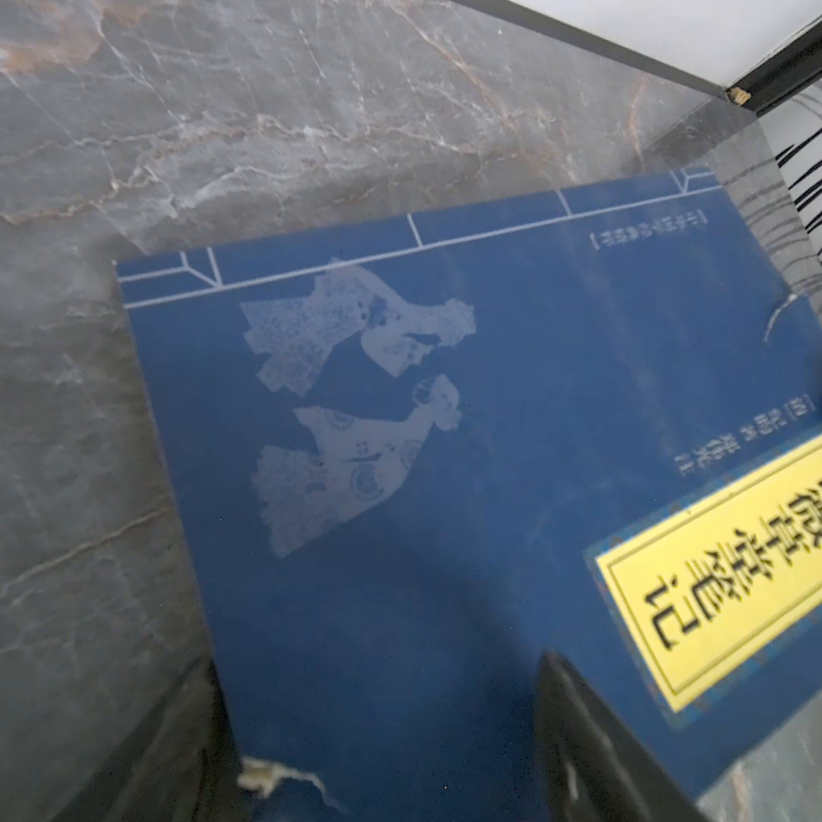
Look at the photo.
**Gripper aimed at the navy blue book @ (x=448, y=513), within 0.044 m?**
yes

